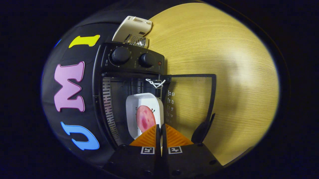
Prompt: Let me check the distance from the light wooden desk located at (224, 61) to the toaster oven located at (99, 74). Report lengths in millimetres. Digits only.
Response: 245

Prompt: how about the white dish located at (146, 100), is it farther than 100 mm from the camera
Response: yes

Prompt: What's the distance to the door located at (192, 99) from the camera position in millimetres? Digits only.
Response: 185

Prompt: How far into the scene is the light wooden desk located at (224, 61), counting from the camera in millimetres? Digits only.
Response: 123

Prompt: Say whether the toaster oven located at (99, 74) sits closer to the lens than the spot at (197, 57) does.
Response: yes

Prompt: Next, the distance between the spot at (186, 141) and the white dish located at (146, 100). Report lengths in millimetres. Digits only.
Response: 144

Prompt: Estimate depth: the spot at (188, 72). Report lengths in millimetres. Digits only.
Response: 193

